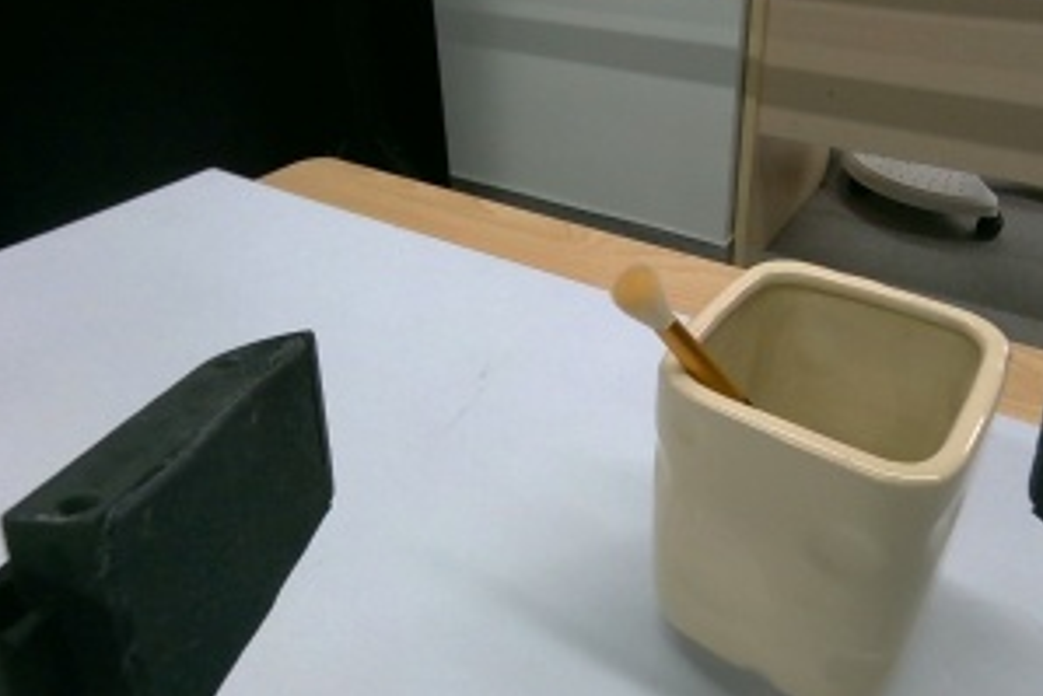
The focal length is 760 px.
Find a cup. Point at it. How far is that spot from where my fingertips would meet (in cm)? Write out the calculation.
Where the fingertips would meet: pixel (674, 355), depth ≈ 11.2 cm
Cup: pixel (813, 477), depth ≈ 17.9 cm
Ahead = object depth − fingertip depth = 17.9 − 11.2 = 6.7 cm
Right of the fingertips ≈ 3.8 cm
Down from the fingertips ≈ 3.3 cm
Straight-line distance = √(ahead² + right² + down²) = √(6.7² + 3.8² + 3.3²) = 8.4 cm
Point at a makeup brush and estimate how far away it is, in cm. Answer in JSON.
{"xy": [638, 295], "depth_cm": 18.4}
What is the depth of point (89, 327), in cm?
41.6
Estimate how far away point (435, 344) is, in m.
0.40
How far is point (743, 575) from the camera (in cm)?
21.0
